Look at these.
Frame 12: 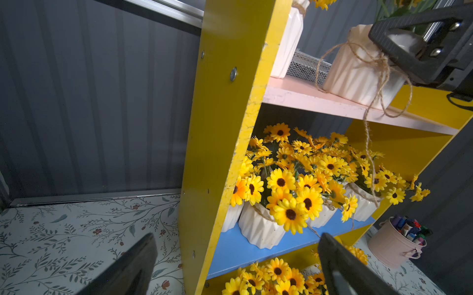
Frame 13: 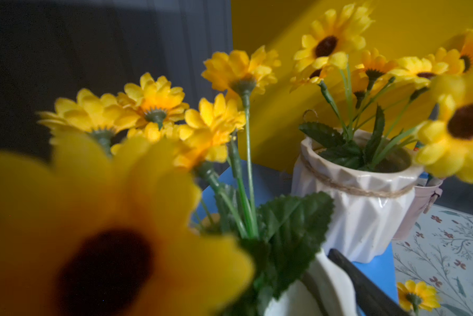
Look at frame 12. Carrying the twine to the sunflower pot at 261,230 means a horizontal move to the left in the frame.
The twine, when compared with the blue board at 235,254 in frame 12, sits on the right.
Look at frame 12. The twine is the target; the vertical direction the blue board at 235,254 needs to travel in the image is up.
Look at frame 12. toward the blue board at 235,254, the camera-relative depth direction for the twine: farther
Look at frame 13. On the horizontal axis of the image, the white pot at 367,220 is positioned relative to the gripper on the right.
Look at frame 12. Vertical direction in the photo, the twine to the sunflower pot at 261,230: down.
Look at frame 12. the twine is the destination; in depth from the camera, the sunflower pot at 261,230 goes closer
